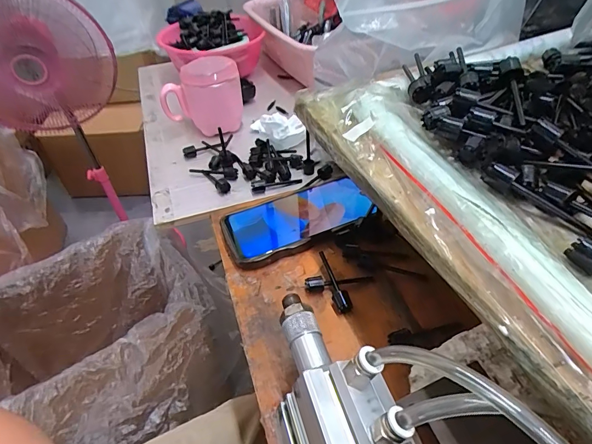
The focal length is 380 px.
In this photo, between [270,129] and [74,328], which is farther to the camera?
[74,328]

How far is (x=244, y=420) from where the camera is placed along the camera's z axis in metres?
0.45

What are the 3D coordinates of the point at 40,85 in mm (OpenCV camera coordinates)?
(-572, -306, 860)

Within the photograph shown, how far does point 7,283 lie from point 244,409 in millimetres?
551

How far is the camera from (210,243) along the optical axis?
1.42 meters

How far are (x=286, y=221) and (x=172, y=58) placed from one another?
423 millimetres

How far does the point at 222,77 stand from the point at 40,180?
1130 mm

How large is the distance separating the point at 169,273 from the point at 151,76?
15.31 inches

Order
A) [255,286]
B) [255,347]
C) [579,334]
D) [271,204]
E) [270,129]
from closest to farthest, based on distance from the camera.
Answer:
[579,334] < [255,347] < [255,286] < [271,204] < [270,129]

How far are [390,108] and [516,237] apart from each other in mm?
145

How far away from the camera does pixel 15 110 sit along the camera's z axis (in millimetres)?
897

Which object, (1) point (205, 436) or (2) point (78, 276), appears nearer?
(1) point (205, 436)

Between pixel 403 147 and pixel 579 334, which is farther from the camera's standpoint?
pixel 403 147

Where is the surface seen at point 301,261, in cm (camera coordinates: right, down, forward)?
(0.6, 4.0, 38.3)

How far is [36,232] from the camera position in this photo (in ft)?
3.72

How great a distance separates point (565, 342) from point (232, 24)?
684 mm

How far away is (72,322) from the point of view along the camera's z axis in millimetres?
794

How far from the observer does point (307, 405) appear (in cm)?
20.1

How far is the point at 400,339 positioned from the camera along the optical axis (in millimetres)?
307

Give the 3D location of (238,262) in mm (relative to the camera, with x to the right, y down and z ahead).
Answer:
(-57, 40, 379)

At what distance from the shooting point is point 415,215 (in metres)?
0.23

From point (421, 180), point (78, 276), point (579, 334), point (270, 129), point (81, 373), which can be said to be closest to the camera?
point (579, 334)

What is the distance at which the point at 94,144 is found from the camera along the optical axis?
58.33 inches
